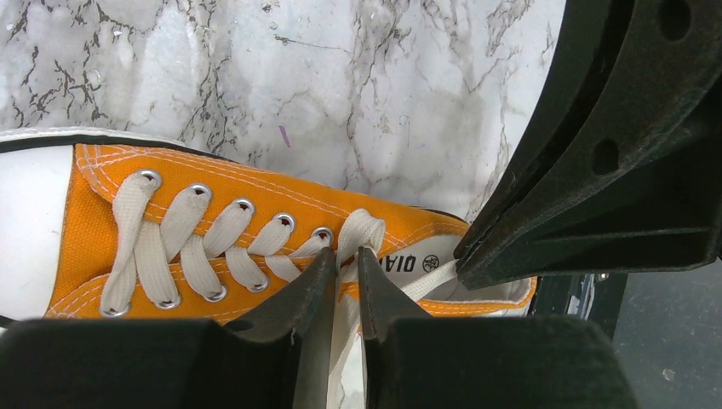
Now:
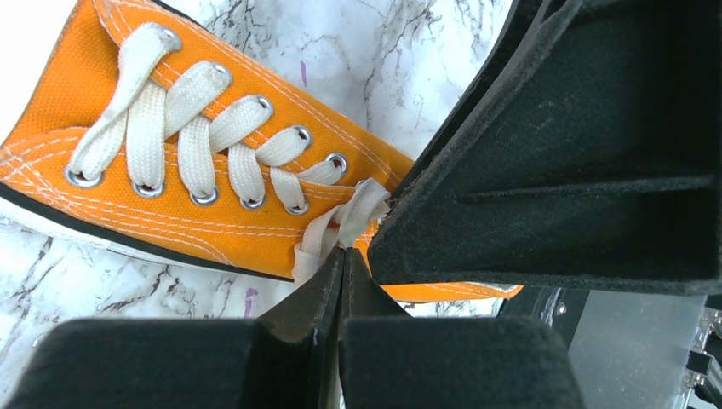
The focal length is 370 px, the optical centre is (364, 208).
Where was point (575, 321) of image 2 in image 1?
[621, 283]
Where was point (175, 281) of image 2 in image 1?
hidden
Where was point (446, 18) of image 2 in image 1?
[416, 28]
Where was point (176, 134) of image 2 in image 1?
[177, 255]
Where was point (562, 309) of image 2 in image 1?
[603, 275]
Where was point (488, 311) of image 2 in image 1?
hidden
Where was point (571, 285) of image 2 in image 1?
moved
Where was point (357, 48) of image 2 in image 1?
[330, 93]
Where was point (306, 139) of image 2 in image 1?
[289, 224]
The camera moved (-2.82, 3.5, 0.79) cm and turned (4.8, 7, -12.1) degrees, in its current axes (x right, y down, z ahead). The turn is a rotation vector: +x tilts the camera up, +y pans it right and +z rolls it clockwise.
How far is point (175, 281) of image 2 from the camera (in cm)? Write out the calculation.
In image 1: hidden, so can't triangulate
Estimated depth ≈ 16.2 cm
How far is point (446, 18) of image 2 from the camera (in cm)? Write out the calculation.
In image 1: (416, 28)
Lens distortion: small
Corrected for the turn = (416, 28) rotated by (-4.8, -7, 12.1) degrees = (401, 76)
Parallax in y = 76 - 18 = 58 px
Pixels from centre = 76 - 208 = -132 px
Depth = (focal length * move down - pixels from centre * move ahead) / parallax = (370 * 3.5 - (-132) * 0.79) / 58 = (1295 - (-104.28)) / 58 = 1399.28 / 58 = 24.1 cm
